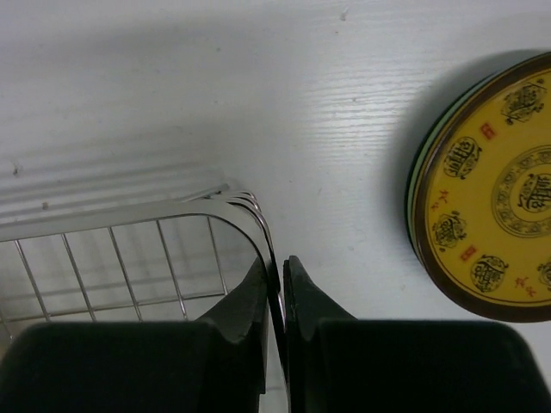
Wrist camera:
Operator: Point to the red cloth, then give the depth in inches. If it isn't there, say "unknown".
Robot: unknown
Operator: Where in the image can you see the yellow plate? If it isn't there, say "unknown".
Robot: (491, 198)
Operator: From the camera's point of view, is the surface at (276, 227) more than 14 in away? True or false?
Robot: False.
Operator: Locate a dish rack with one point. If it isn't there, say "unknown".
Robot: (129, 215)
